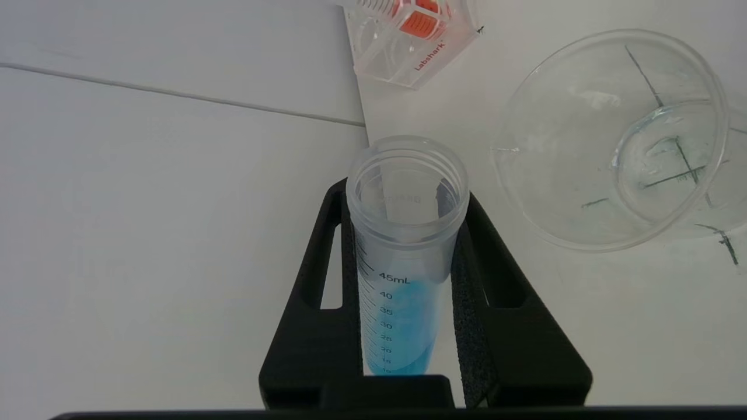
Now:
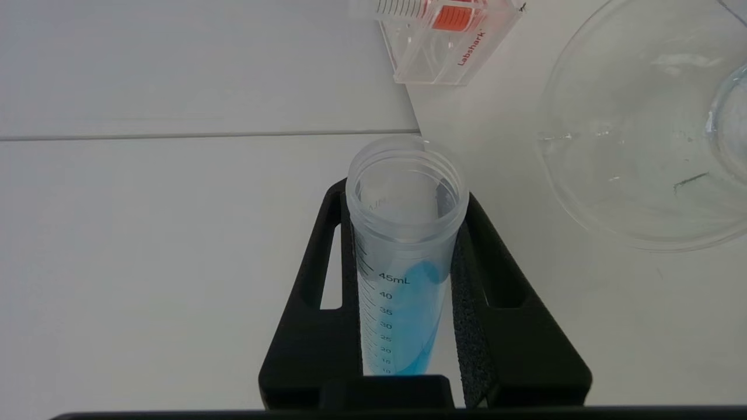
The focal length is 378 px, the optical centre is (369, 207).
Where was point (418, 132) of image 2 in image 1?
[363, 126]
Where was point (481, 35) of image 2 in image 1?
[440, 46]
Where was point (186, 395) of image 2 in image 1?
[89, 365]
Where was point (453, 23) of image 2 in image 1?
[418, 29]
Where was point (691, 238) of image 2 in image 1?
[588, 251]
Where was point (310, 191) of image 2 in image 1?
[251, 166]
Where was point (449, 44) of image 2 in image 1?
[410, 48]
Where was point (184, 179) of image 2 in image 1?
[111, 132]
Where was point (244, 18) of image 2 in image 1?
out of view
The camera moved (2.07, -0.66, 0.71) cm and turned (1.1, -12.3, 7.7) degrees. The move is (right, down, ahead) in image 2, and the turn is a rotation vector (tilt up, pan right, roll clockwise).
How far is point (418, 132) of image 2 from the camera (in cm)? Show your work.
Match in image 1: (363, 126)
Lens distortion: small
With the camera's turn undone = (363, 126) rotated by (-1.1, 12.3, -7.7) degrees = (434, 128)
Disparity in x = 434 - 418 = 16 px
Pixels from centre = 434 - 369 = 65 px
Depth = (focal length * move right - pixels from centre * move ahead) / disparity = (378 * 2.07 - 65 * 0.71) / 16 = (782.46 - 46.15) / 16 = 736.31 / 16 = 46.0 cm
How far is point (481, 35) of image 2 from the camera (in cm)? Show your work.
Match in image 1: (440, 46)
Lens distortion: small
With the camera's turn undone = (440, 46) rotated by (-1.1, 12.3, -7.7) degrees = (504, 31)
Disparity in x = 504 - 481 = 23 px
Pixels from centre = 504 - 369 = 135 px
Depth = (focal length * move right - pixels from centre * move ahead) / disparity = (378 * 2.07 - 135 * 0.71) / 23 = (782.46 - 95.85) / 23 = 686.61 / 23 = 29.9 cm
